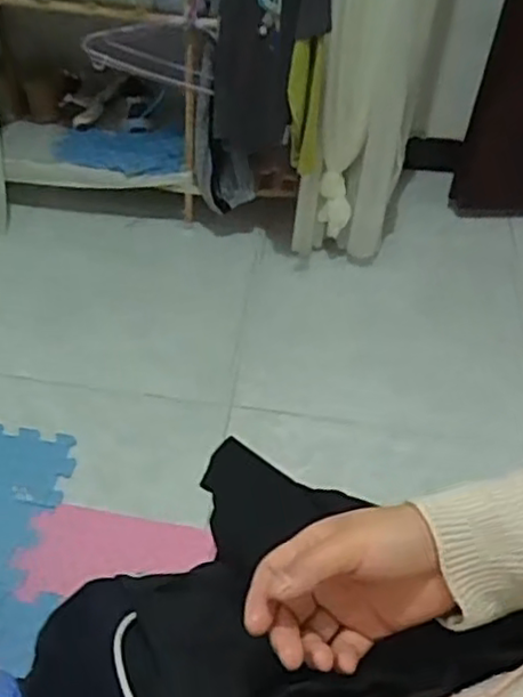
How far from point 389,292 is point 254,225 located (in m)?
0.387

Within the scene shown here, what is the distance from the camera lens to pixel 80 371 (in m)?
1.440

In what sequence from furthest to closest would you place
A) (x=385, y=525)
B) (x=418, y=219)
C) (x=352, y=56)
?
(x=418, y=219), (x=352, y=56), (x=385, y=525)

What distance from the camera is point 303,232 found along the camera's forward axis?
1718 mm

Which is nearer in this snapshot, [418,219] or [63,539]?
[63,539]

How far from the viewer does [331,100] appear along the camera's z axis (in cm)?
139.2

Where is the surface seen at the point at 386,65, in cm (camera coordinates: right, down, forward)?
(23.6, -53.9, 142.9)

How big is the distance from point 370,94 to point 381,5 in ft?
0.604

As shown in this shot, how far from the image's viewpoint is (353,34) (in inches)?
50.58

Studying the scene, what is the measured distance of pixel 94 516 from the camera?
1183mm

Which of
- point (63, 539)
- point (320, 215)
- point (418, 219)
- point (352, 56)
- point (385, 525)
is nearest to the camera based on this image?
point (385, 525)

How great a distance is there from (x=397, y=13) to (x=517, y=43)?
0.402 m

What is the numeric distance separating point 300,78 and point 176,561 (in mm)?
844

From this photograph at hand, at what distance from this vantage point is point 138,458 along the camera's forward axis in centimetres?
127.8

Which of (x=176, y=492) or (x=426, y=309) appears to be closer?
(x=176, y=492)

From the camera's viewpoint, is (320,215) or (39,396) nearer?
(39,396)

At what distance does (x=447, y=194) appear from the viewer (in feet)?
6.327

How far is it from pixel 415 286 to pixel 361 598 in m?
1.400

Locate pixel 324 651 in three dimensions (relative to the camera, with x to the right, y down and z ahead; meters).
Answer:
(0.034, 0.165, 0.397)

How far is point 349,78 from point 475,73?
0.722 m

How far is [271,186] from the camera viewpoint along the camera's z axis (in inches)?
69.52

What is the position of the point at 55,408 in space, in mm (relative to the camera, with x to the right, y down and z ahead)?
(-387, 114, 1342)

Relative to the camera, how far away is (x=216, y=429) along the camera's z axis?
1.338m
